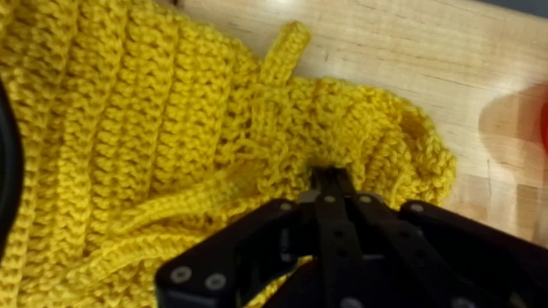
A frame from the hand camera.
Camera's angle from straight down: 8 deg
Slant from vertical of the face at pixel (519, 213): 90 deg
